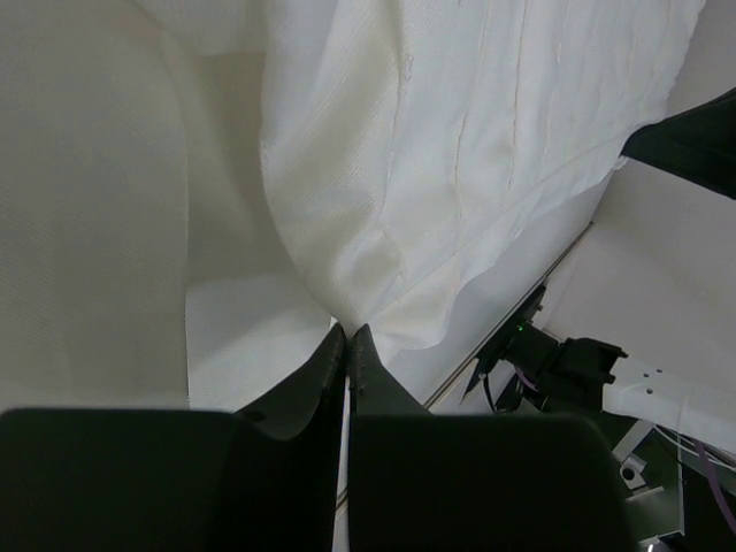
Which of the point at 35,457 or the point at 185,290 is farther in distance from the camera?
the point at 185,290

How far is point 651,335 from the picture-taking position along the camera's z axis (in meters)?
0.814

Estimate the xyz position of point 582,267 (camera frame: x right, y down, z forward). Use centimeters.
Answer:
(40.1, -2.4, 84.1)

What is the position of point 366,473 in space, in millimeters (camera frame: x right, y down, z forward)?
(0, 13, 31)

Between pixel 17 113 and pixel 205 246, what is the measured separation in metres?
0.063

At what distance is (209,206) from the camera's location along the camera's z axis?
0.459 feet

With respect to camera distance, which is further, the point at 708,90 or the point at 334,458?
the point at 708,90

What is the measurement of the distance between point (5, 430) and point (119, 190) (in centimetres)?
9.7

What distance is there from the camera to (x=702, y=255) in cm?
68.8

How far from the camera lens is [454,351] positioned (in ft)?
1.595

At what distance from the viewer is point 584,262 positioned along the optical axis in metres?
0.831

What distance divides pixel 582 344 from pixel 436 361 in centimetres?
26.1

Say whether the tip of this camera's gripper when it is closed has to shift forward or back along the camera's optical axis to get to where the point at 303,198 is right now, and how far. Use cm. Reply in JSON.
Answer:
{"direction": "back", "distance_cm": 2.5}

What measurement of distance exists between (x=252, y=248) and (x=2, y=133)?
8.0 centimetres

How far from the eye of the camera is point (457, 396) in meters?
0.588

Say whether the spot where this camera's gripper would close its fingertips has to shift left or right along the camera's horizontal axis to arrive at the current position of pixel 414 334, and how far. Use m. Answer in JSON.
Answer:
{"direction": "right", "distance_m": 0.025}

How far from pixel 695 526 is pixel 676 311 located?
0.373 m

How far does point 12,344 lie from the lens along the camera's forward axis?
114 mm

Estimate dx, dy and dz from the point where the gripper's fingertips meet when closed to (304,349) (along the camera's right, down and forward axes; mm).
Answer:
(-24, 16, 66)

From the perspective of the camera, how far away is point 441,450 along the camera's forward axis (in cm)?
3.2

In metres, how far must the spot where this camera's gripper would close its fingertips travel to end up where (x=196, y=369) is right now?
0.067

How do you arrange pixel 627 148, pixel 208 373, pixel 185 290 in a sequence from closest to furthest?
1. pixel 185 290
2. pixel 208 373
3. pixel 627 148

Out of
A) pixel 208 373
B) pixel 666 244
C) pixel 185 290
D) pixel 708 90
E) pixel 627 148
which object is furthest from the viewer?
pixel 666 244

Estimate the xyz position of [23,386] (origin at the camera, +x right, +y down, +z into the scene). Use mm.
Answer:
(-95, 29, 123)

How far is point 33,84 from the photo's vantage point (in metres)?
0.092

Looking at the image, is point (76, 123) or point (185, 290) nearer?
point (76, 123)

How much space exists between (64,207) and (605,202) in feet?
2.620
